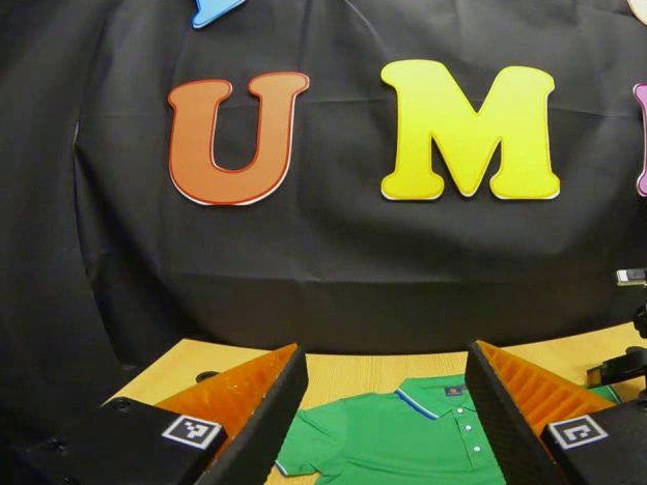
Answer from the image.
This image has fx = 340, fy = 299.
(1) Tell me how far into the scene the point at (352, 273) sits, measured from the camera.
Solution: Around 55.2 cm.
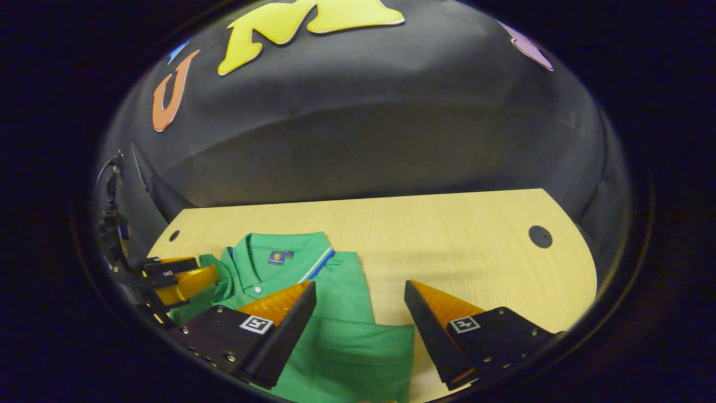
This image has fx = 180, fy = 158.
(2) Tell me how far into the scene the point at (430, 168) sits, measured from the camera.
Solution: Around 27.7 cm.
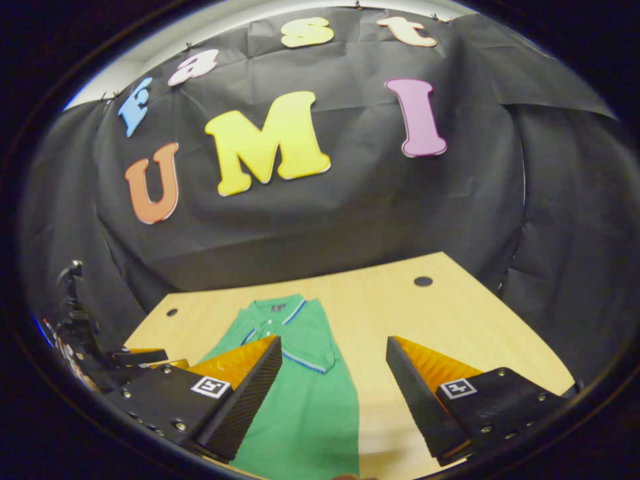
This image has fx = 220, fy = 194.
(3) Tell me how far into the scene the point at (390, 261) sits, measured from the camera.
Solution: Around 66.9 cm.
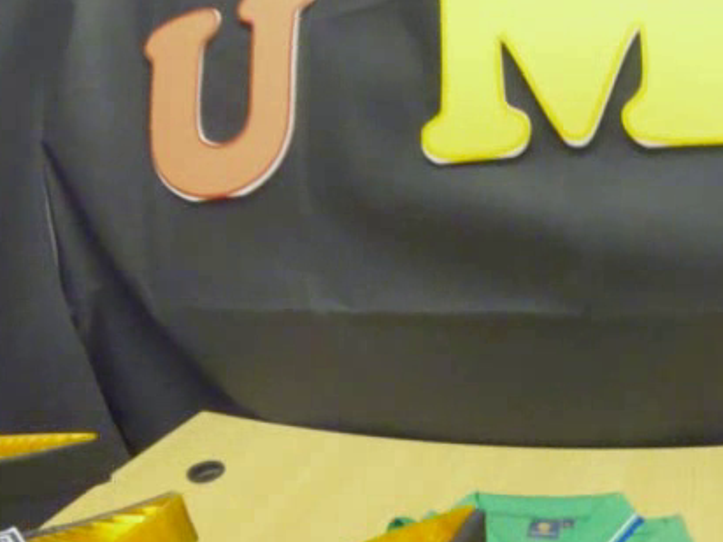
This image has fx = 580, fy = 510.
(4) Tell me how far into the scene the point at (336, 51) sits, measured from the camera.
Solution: Around 58.8 cm.
